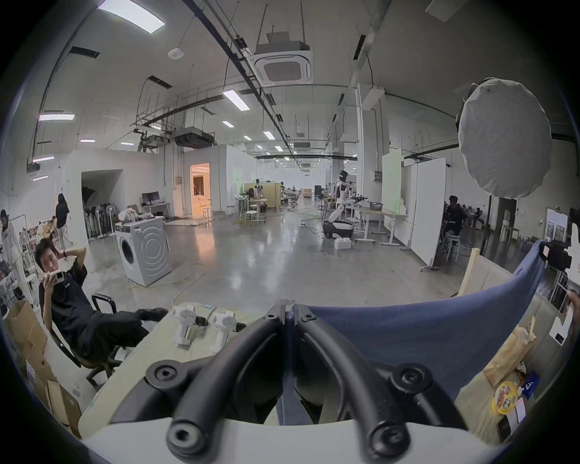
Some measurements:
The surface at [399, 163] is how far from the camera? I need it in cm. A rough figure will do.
Roughly 302 centimeters.

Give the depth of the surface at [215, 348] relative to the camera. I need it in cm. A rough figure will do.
The camera is 58 centimeters from the surface at [215, 348].

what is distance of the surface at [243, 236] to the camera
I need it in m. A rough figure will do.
The camera is 4.14 meters from the surface at [243, 236].

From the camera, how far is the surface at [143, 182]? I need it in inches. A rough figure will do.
Looks like 188 inches.

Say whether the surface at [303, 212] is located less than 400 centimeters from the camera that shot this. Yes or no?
No.

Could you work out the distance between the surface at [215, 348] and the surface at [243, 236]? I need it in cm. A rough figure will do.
Around 368 centimeters.

